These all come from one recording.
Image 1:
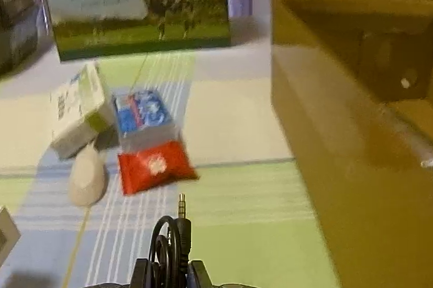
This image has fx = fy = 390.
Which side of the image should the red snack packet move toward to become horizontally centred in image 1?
Right
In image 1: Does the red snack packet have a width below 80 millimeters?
Yes
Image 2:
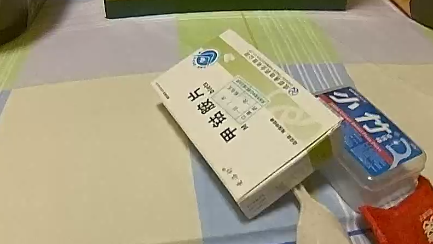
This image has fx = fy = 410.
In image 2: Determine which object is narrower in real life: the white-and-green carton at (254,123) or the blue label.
The blue label
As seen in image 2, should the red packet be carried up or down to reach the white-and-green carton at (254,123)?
Up
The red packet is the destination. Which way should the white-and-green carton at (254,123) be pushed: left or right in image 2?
Right
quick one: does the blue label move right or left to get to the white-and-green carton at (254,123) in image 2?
Left
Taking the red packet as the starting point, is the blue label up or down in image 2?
Up
